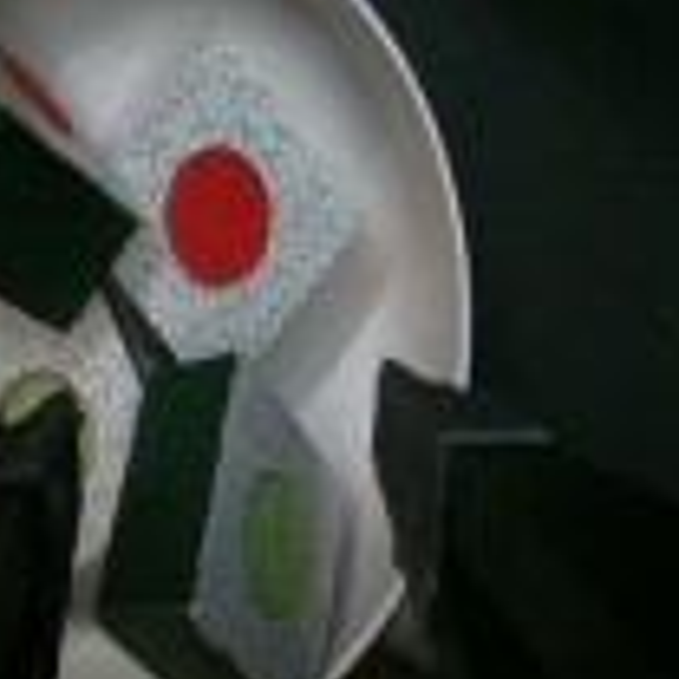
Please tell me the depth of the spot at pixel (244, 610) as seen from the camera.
The spot at pixel (244, 610) sits about 161 millimetres away.
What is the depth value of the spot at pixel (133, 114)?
Close to 186 millimetres.
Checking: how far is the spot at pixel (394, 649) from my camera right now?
Its depth is about 205 millimetres.
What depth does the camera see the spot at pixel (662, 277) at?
205 millimetres or so.
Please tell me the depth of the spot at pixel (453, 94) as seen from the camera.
About 200 millimetres.
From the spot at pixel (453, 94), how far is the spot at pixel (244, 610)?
Looks like 86 millimetres.
